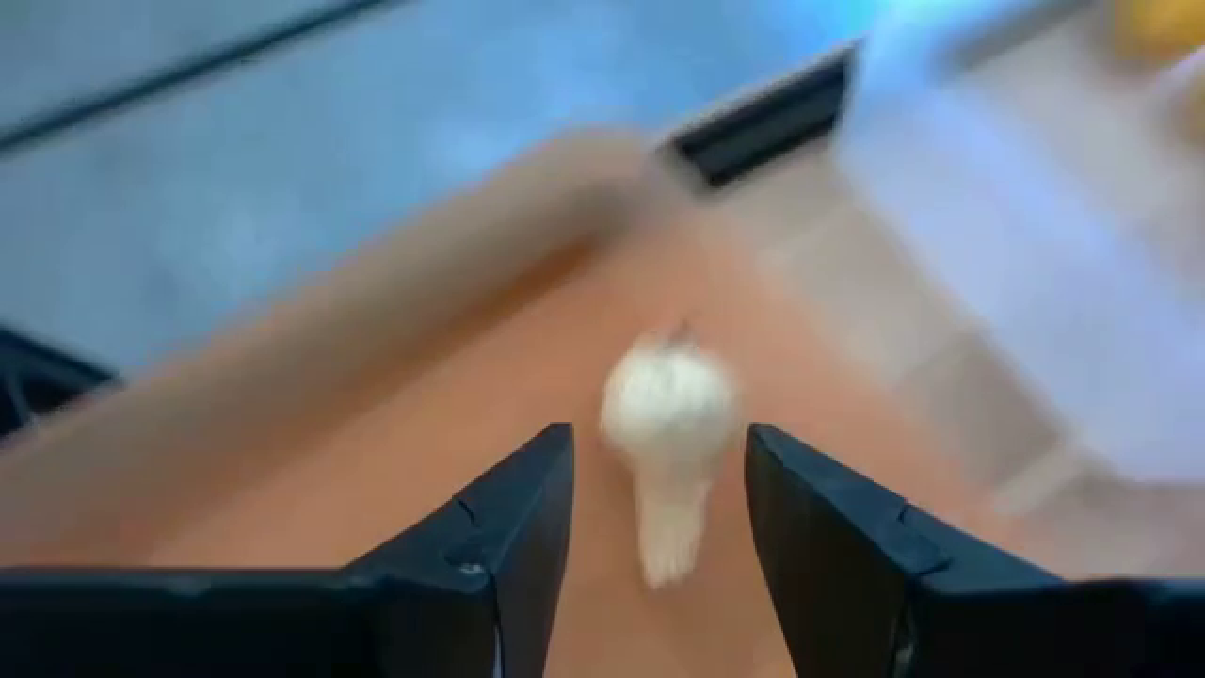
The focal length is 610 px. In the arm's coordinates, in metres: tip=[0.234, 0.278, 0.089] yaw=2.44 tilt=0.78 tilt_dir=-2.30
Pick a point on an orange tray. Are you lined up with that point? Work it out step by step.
Orange tray: at (379, 473)
Spot straight below the gripper: (638, 521)
Offset right in the picture ≈ -0.082 m
Offset up in the picture ≈ 0.015 m
Picture right, in the arm's axes = (cos(yaw), sin(yaw)) = (cos(2.44), sin(2.44)) = (-0.764, 0.645)
Picture up, in the arm's axes = (-sin(yaw), cos(yaw)) = (-0.645, -0.764)
Move = offset right × picture right + offset up × picture up = -0.082 × (-0.764, 0.645) + 0.015 × (-0.645, -0.764) = (0.053, -0.064) m
New position = tip + move = (0.234, 0.278) + (0.053, -0.064) = (0.287, 0.214) m
Length of the move = √(0.053² + (-0.064)²) = 0.083 m
Lined up (within 0.02 m)? 0.083 ≥ 0.02, so no
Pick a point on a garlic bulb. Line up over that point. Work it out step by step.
Garlic bulb: at (669, 424)
Spot straight below the gripper: (638, 521)
Offset right in the picture ≈ 0.008 m
Offset up in the picture ≈ 0.023 m
Picture right, in the arm's axes = (cos(yaw), sin(yaw)) = (cos(2.44), sin(2.44)) = (-0.764, 0.645)
Picture up, in the arm's axes = (-sin(yaw), cos(yaw)) = (-0.645, -0.764)
Move = offset right × picture right + offset up × picture up = 0.008 × (-0.764, 0.645) + 0.023 × (-0.645, -0.764) = (-0.021, -0.012) m
New position = tip + move = (0.234, 0.278) + (-0.021, -0.012) = (0.213, 0.266) m
Length of the move = √((-0.021)² + (-0.012)²) = 0.024 m
Lined up before the move (within 0.02 m)? 0.024 ≥ 0.02, so no
